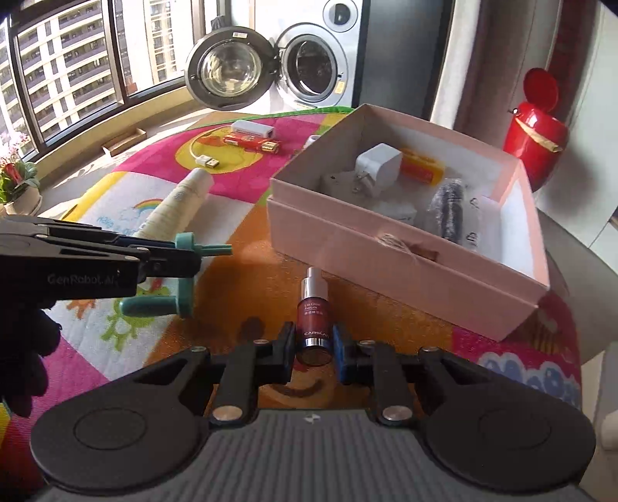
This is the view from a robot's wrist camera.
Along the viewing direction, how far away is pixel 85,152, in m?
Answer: 1.366 metres
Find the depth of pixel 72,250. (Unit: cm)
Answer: 9.2 centimetres
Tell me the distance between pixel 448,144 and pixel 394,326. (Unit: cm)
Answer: 22.0 centimetres
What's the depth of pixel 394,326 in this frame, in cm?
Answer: 19.4 centimetres
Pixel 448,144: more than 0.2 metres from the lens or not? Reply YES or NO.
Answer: YES
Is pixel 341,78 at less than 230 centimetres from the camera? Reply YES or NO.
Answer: YES
